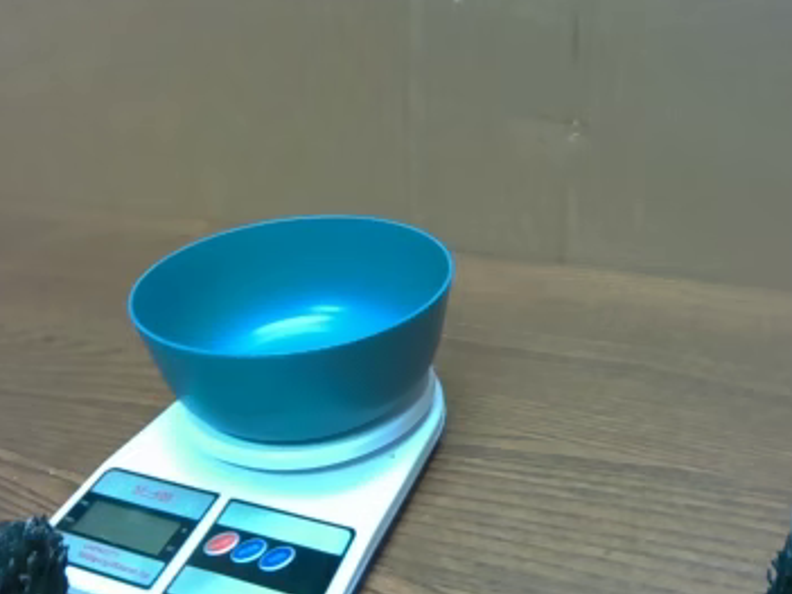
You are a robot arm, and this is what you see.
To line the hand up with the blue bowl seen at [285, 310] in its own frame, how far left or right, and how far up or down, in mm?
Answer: Move 90 millimeters to the left and 132 millimeters down.
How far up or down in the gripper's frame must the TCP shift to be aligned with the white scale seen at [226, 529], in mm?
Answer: You'd move 166 millimeters down.
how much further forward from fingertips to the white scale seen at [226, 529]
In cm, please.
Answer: 18.6 centimeters.
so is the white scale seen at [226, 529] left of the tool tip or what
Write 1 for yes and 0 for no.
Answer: 1
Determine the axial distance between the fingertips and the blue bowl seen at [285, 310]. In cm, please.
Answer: I'd say 34.5 centimeters.
